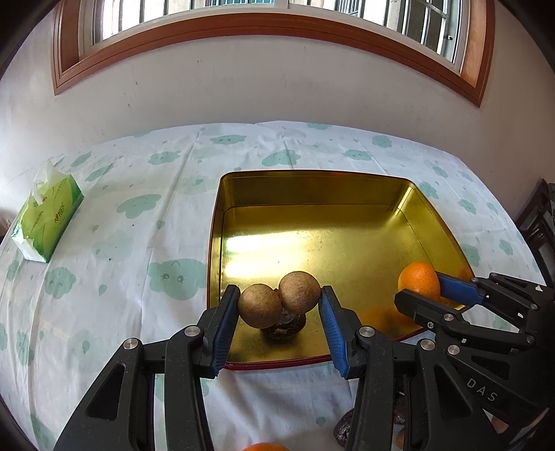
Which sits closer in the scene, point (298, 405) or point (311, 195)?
point (298, 405)

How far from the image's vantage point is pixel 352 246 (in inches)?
8.58

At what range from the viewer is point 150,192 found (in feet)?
0.836

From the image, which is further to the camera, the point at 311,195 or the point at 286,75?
the point at 286,75

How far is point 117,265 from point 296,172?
217 mm

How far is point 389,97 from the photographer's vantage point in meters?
0.479

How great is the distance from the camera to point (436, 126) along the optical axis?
53.4 cm

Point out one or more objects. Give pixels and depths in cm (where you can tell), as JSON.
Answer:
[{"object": "shallow gold tin", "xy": [312, 187], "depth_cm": 22.9}, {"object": "green tissue pack", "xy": [45, 218]}, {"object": "wood-framed window", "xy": [263, 31]}]

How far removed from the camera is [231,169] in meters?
0.297

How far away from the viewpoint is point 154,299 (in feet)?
0.527

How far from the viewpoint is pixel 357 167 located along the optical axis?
1.091ft

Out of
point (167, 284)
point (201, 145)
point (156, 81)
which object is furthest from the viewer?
point (156, 81)

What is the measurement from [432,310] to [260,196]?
19.5cm

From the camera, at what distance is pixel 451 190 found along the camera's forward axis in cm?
33.8

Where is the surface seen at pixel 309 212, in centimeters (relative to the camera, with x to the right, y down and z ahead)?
(3.4, -2.6, 24.5)

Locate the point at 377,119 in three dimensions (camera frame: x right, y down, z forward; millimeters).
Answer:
(300, -354, 534)

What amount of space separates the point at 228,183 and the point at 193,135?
25.1 centimetres

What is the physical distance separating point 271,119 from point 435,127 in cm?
58.2
